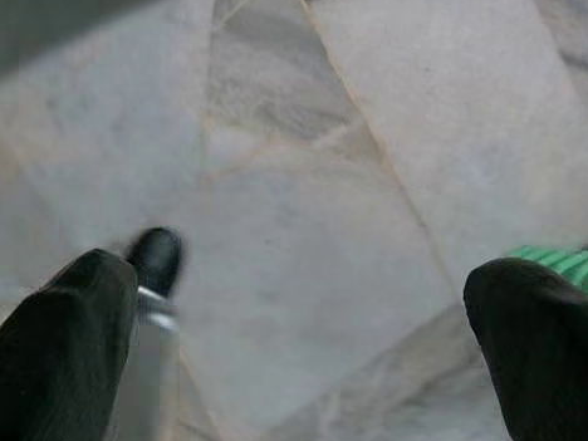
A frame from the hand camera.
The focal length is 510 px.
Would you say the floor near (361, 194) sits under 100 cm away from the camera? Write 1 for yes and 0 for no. 1
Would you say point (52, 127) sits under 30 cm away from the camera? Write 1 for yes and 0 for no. 0
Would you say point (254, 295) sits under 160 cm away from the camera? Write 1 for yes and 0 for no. 1
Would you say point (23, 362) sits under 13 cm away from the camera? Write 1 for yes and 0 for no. 1
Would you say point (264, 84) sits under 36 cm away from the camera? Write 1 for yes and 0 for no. 0
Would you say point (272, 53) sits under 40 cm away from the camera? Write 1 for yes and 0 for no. 0
